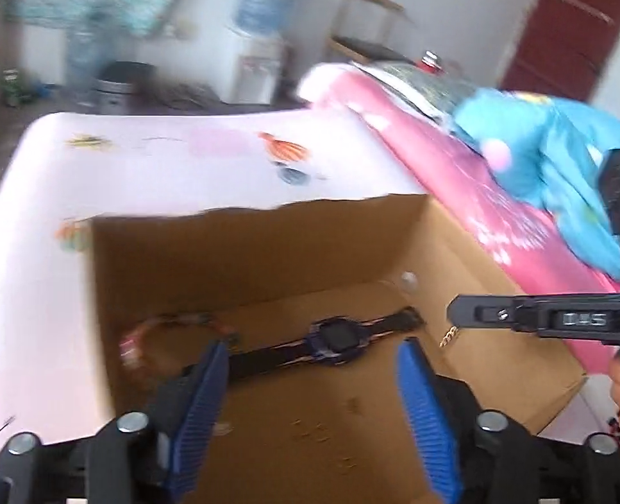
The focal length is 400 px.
Query: Point to a blue blanket.
Result: (535, 149)
Query: Do you think point (306, 304) or the red door is closer to the camera?
Result: point (306, 304)
Query: Can you see the dark watch? (yes/no)
Result: yes
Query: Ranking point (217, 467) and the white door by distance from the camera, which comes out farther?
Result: no white door in view
Query: Locate an open cardboard box and estimate the distance from the camera (cm).
Result: (472, 252), 31.4 cm
